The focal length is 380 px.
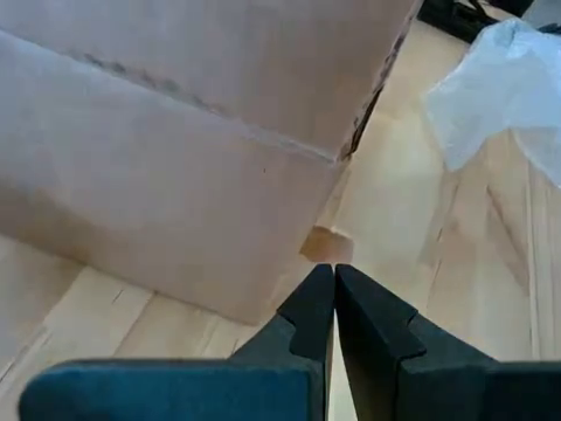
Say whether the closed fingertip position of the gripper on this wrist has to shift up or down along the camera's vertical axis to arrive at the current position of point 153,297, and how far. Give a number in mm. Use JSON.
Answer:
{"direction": "down", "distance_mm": 38}

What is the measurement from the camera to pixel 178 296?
0.25 m

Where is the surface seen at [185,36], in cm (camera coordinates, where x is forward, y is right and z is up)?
(11.7, -2.9, 5.3)

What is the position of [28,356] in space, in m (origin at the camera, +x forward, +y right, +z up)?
(0.222, -0.144, -0.084)

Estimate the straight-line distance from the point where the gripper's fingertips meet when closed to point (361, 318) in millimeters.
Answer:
33

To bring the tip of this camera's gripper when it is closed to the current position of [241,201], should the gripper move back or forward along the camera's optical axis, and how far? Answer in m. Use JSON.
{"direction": "forward", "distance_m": 0.055}

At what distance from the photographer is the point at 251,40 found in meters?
0.11

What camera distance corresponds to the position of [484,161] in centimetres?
41.7

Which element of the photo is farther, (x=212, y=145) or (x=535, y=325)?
(x=535, y=325)

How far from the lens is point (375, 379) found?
0.224 ft

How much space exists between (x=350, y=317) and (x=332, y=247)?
223 mm

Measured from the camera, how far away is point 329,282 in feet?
0.29

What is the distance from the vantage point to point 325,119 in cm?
12.5

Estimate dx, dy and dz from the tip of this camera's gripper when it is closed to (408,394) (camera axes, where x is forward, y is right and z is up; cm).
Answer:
(-5.5, 0.3, -0.6)

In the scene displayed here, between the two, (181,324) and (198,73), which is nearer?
(198,73)

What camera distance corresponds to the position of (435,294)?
30.2cm

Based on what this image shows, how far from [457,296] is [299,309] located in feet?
0.91

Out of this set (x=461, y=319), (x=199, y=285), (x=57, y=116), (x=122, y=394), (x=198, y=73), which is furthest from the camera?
(x=461, y=319)

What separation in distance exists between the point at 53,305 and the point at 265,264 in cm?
14.3

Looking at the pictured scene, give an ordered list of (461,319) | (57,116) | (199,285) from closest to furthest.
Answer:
(57,116) < (199,285) < (461,319)

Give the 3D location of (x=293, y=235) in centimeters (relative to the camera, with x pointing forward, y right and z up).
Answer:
(17.2, 0.6, -1.1)

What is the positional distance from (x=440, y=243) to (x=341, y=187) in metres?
0.10

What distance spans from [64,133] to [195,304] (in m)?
0.14

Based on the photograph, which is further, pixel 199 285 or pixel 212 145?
pixel 199 285

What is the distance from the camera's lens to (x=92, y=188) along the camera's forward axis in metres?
0.19

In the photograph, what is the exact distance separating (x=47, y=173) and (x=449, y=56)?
53.8 centimetres

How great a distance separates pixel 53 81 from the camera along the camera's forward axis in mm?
142
